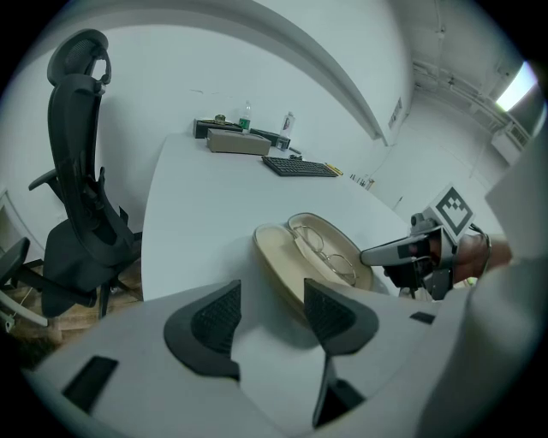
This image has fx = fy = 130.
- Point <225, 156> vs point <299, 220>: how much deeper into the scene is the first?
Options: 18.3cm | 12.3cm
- 18.3cm
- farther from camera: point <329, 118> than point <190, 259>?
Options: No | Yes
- Yes
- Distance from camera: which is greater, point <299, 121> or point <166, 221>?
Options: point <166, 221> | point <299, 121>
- point <299, 121>
